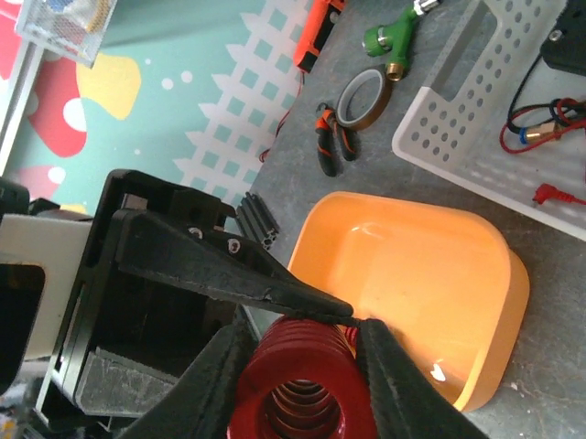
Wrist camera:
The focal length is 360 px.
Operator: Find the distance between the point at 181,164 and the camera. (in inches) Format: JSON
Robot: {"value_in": 28.2}
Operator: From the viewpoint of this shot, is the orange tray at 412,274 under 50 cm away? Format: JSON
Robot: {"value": true}
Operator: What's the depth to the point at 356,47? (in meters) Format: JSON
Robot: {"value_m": 0.569}
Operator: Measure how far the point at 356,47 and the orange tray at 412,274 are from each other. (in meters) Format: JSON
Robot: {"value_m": 0.393}
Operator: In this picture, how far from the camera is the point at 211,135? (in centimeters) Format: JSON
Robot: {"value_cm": 71.5}
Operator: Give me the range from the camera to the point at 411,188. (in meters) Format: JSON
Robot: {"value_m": 0.398}
